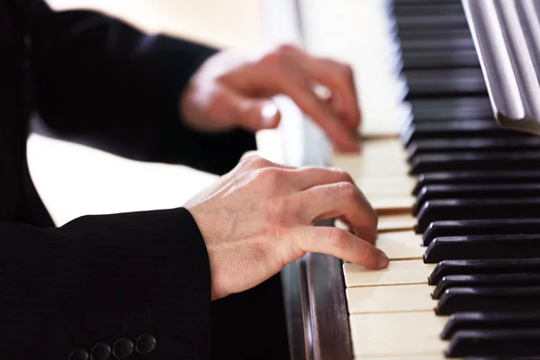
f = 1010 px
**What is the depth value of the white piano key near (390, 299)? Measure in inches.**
Somewhere near 21.6 in.

